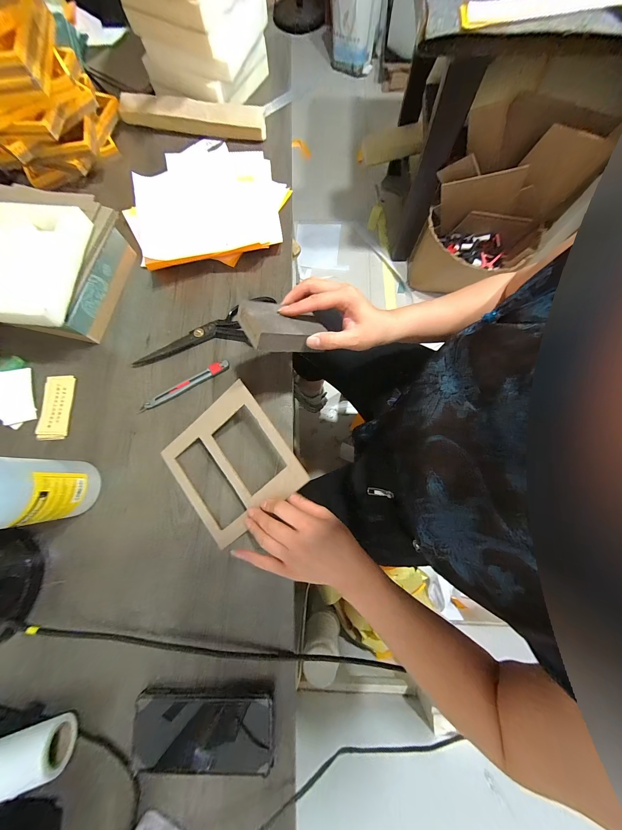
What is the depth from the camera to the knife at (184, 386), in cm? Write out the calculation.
Edge pixels: (141, 411), (228, 362)
Real size across the line of sight ≈ 15.6 cm
Size in the image = √((228 - 141)² + (411 - 362)²) = 100 px
Focal length ≈ 270 px
Depth = focal length · real size / size in the image = 270 · 15.6 / 100 = 42.1 cm
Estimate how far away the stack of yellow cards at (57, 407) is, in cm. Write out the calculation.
Edge pixels: (60, 375), (50, 440)
Real size across the line of sight ≈ 10.3 cm
Size in the image = √((60 - 50)² + (440 - 375)²) = 66 px
Depth = focal length · real size / size in the image = 270 · 10.3 / 66 = 42.1 cm
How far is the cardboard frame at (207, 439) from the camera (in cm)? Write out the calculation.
Edge pixels: (223, 392), (295, 492)
Real size across the line of sight ≈ 17.0 cm
Size in the image = √((295 - 223)² + (492 - 392)²) = 123 px
Depth = focal length · real size / size in the image = 270 · 17.0 / 123 = 37.3 cm
